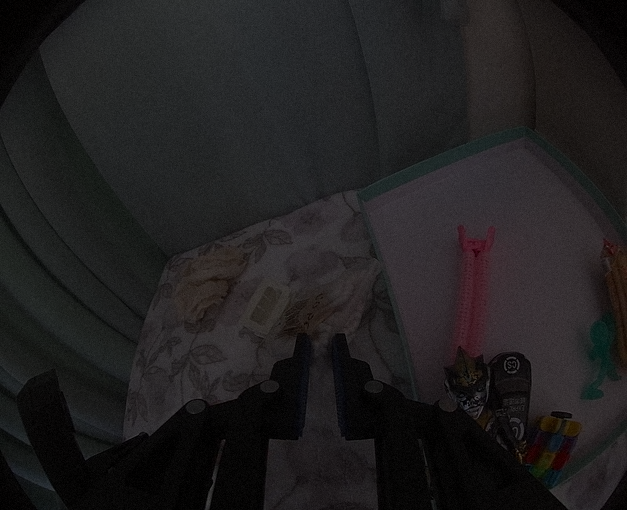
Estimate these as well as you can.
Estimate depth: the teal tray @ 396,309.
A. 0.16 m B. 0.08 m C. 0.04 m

A.

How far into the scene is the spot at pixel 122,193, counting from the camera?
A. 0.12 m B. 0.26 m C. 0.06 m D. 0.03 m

B.

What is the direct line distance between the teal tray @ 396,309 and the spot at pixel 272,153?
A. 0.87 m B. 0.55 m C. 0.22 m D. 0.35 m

C.

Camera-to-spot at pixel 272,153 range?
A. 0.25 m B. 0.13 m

A.

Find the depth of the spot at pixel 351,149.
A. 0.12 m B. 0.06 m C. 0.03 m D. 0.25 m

D.

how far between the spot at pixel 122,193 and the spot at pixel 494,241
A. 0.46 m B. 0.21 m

A.

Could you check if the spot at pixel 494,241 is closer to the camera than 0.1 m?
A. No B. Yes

A.

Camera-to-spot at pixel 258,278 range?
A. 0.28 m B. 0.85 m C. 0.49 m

A.

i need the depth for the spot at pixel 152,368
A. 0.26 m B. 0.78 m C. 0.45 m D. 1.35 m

A.

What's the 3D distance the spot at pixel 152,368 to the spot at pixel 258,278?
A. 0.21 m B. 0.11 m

A.

